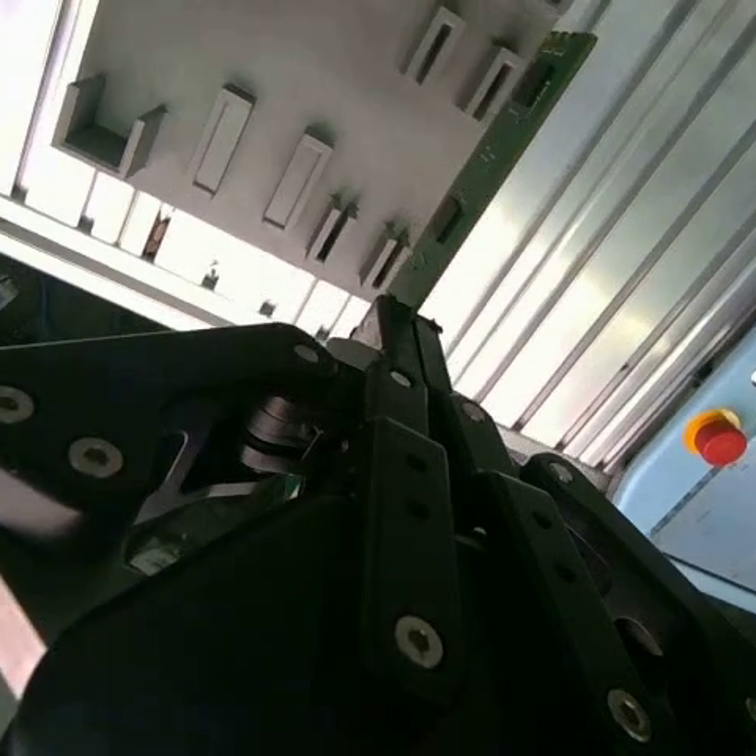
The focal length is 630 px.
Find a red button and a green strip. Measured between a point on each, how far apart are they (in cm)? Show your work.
Red button: at (718, 441), depth ~ 40.0 cm
Green strip: at (503, 133), depth ~ 17.5 cm
Offset in the image plane ~ 22.2 cm
Depth offset = 40.0 - 17.5 = 22.5 cm
Straight-line distance = sqrt(offset in the image plane**2 + depth offset**2) = sqrt(22.2**2 + 22.5**2) = 31.6 cm
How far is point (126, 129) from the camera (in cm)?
33.9
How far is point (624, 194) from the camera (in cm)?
37.1
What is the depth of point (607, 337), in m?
0.419
